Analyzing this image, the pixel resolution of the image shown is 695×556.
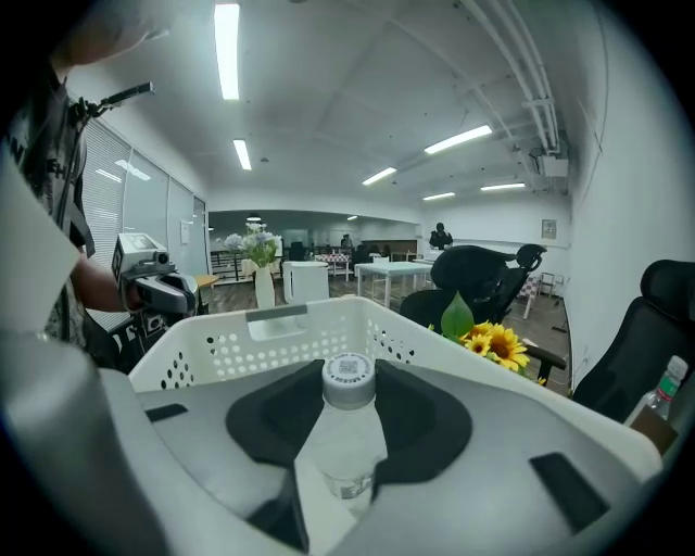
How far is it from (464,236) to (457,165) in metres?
2.66

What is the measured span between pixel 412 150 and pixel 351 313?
16.504ft

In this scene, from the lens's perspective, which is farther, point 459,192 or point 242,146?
point 459,192

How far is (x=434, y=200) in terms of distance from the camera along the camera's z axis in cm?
606.4

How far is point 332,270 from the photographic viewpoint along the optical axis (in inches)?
220.47

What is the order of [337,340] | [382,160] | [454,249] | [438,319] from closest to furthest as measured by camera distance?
[337,340], [454,249], [438,319], [382,160]

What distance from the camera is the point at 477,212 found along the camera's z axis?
4744mm

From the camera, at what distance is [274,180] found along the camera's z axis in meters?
4.31

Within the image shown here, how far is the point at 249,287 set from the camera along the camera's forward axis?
409.3 cm

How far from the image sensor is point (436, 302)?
1.666 ft

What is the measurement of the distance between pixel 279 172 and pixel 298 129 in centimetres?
174.5

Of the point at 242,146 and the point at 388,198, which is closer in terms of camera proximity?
the point at 242,146

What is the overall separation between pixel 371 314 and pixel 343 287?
401.5 centimetres

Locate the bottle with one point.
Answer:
(343,450)

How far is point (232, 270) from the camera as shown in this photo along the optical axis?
14.931 ft

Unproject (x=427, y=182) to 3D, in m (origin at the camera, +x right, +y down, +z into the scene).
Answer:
(2.845, -3.555, 5.247)

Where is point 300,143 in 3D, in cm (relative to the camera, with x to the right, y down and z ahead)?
(-126.7, -343.7, 338.9)

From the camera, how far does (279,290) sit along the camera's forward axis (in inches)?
150.44
